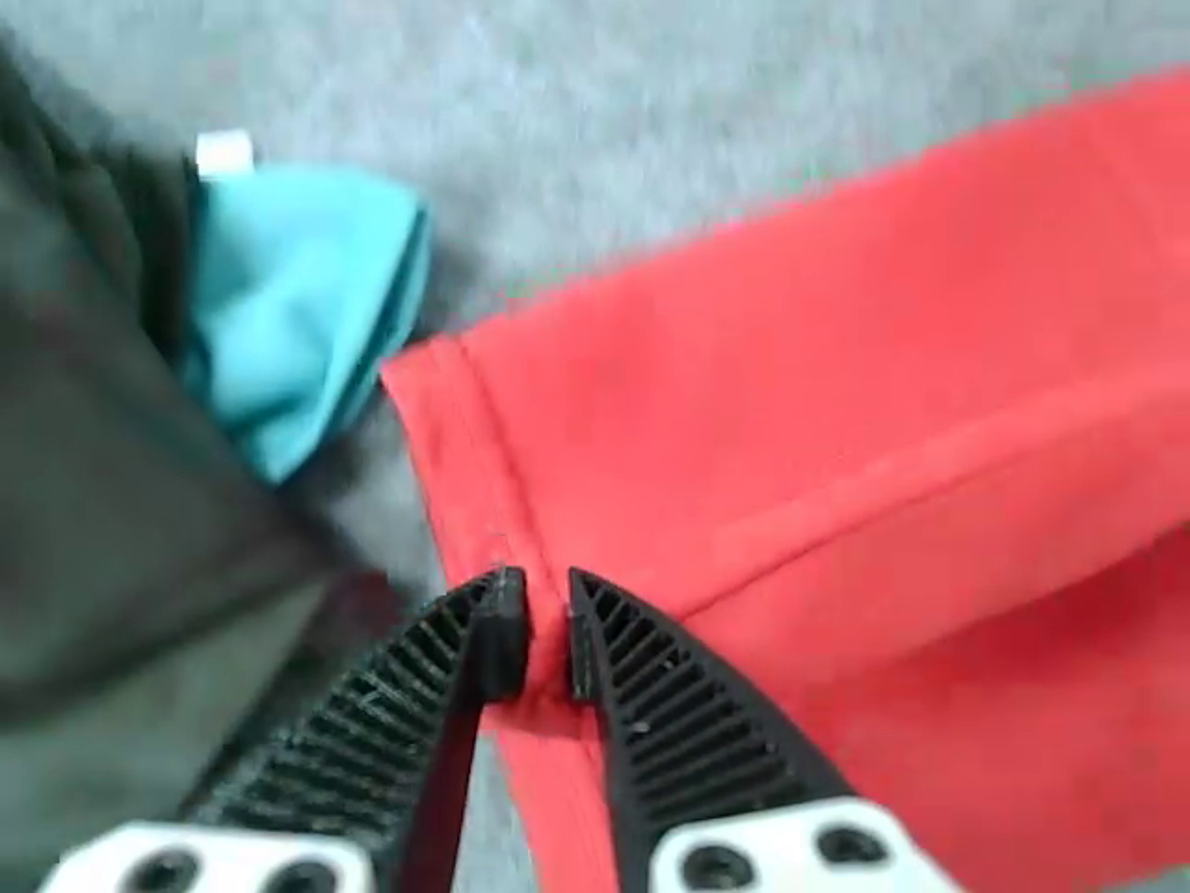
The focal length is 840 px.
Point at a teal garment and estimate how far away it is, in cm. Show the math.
Pixel: (300, 307)
Edge pixels: (297, 469), (315, 166)
Size in pixels = sqrt((315 - 297)**2 + (469 - 166)**2) = 304 px
True size ~ 7.1 cm
Distance from the camera = focal length * true size / size in pixels = 840 * 7.1 / 304 = 19.6 cm
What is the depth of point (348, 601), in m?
0.17
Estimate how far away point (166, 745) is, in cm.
14.2
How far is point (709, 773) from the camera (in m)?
0.09
